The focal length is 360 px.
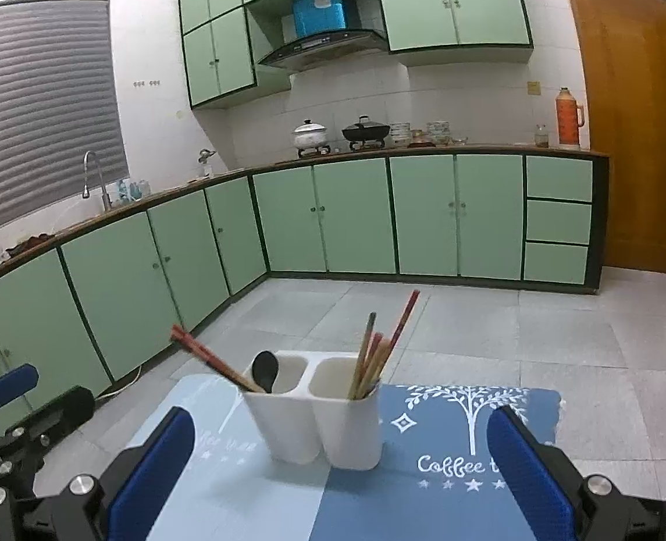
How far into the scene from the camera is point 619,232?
1.835 meters

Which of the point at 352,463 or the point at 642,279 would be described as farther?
the point at 642,279

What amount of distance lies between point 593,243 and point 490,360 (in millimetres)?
933

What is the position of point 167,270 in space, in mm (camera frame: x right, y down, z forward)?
(-834, -15, 1664)

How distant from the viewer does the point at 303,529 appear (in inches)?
11.71

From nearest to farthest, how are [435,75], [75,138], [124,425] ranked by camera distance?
1. [124,425]
2. [75,138]
3. [435,75]

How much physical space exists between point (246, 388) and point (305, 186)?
1.901 m

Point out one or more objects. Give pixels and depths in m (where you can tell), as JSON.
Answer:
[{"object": "black spoon", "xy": [265, 371], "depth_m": 0.402}, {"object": "brown counter", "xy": [399, 151], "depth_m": 1.823}, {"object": "grey blind", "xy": [15, 106]}]

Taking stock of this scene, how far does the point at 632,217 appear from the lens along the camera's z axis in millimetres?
1753

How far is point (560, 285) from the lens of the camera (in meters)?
1.677

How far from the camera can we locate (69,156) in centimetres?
158.0

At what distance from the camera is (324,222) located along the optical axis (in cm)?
217.8

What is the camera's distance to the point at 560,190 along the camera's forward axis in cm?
150.9

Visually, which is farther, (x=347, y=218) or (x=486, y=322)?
(x=347, y=218)

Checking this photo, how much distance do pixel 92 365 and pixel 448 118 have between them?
2433 millimetres

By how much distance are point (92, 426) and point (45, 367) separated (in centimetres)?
33.3

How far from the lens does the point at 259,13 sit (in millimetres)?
2031

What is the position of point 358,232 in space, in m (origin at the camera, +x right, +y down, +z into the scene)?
(0.151, -0.224, 2.115)
